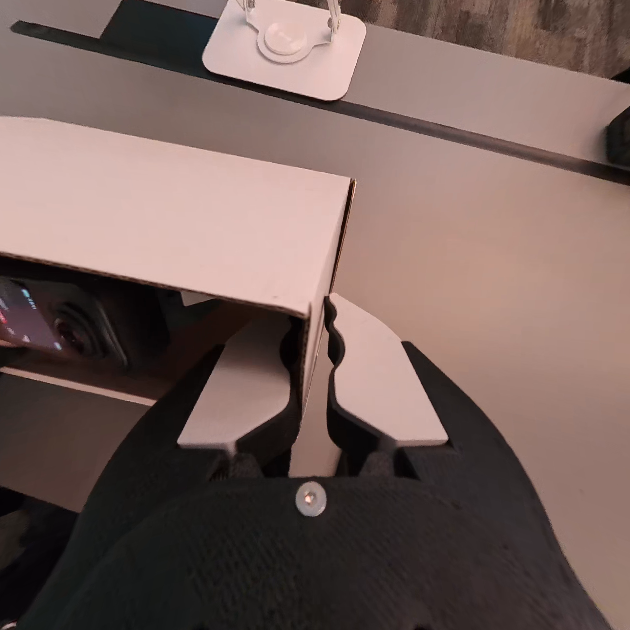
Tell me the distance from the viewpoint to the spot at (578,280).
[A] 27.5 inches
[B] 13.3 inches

[B] 13.3 inches

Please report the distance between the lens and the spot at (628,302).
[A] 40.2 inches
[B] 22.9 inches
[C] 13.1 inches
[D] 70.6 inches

[C] 13.1 inches

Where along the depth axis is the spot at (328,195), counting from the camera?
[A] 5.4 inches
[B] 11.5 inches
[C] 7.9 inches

[A] 5.4 inches

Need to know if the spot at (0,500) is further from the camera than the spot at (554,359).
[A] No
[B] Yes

[B] Yes

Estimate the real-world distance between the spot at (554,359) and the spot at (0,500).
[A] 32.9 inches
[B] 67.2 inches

[A] 32.9 inches

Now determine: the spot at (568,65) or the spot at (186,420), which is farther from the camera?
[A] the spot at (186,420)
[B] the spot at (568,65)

[B] the spot at (568,65)

